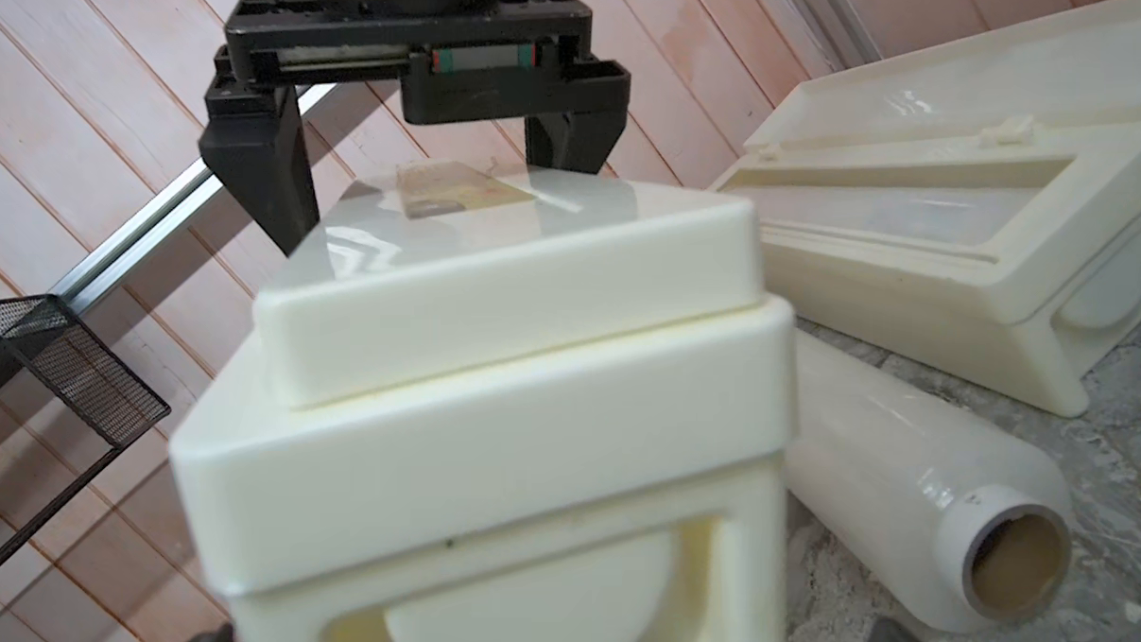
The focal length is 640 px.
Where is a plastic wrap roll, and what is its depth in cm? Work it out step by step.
Pixel: (921, 485)
Edge pixels: (874, 575), (956, 406)
Apparent size = sqrt((956 - 874)**2 + (575 - 406)**2) = 188 px
Real size ~ 6.3 cm
Depth = focal length * real size / apparent size = 640 * 6.3 / 188 = 21.4 cm
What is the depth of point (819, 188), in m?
0.413
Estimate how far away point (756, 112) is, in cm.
68.5
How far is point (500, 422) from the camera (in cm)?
8.5
